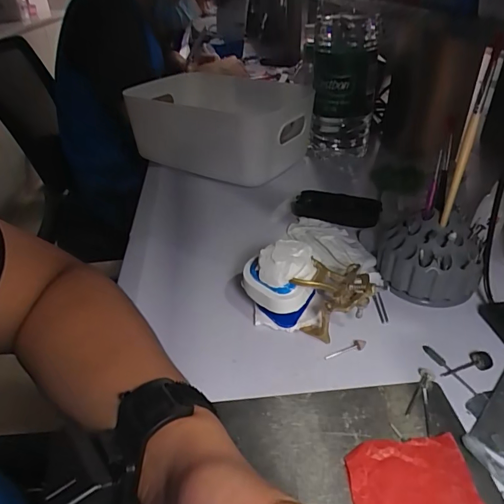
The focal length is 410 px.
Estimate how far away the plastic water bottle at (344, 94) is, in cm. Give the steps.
Opposite edges: (346, 13), (340, 154)
Real span: about 24.2 cm
Apparent span = sqrt((346 - 340)^2 + (154 - 13)^2) = 141 px
Distance from the camera = focal length * real span / apparent span = 410 * 24.2 / 141 = 70.4 cm
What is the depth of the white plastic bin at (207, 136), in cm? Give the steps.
Opposite edges: (127, 115), (309, 135)
Real span: about 32.3 cm
Apparent span = sqrt((309 - 127)^2 + (135 - 115)^2) = 183 px
Distance from the camera = focal length * real span / apparent span = 410 * 32.3 / 183 = 72.4 cm
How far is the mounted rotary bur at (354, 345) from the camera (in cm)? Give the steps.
Opposite edges: (324, 357), (365, 346)
Real span: about 3.8 cm
Apparent span = sqrt((365 - 324)^2 + (357 - 346)^2) = 42 px
Distance from the camera = focal length * real span / apparent span = 410 * 3.8 / 42 = 37.1 cm
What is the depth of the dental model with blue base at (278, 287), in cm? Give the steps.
Opposite edges: (281, 239), (281, 329)
Real span: about 8.6 cm
Apparent span = 329 - 239 = 90 px
Distance from the camera = focal length * real span / apparent span = 410 * 8.6 / 90 = 39.2 cm
